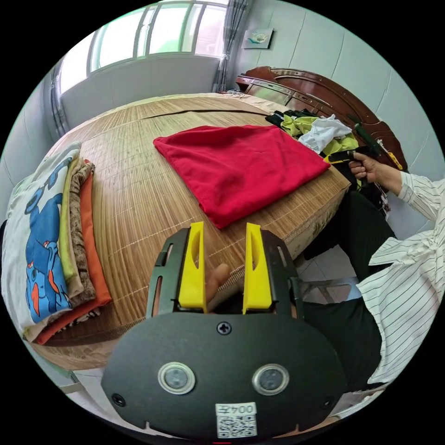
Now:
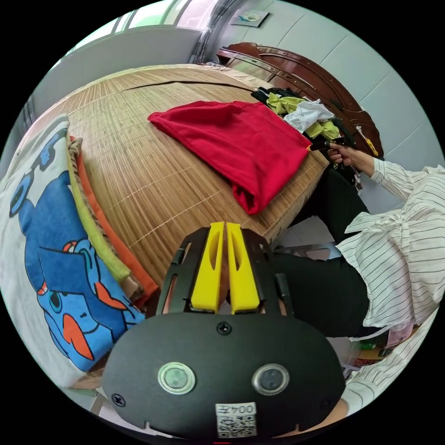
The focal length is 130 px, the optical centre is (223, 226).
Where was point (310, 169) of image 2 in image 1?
[324, 192]
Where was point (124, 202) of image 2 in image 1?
[109, 222]
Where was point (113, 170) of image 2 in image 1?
[109, 193]
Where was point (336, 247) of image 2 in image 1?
[358, 285]
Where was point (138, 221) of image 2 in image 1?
[113, 239]
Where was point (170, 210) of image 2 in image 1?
[138, 233]
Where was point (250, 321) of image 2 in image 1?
on the gripper
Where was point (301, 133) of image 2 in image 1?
[317, 153]
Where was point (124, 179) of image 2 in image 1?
[114, 202]
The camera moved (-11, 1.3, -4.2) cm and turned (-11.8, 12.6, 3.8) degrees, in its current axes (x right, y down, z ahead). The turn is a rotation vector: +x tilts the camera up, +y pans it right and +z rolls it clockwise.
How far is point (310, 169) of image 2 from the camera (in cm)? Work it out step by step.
In image 1: (324, 192)
Lens distortion: too large to triangulate
Depth ≈ 47.2 cm
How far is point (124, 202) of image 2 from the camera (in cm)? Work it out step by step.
In image 1: (109, 222)
Lens distortion: too large to triangulate
Depth ≈ 19.5 cm
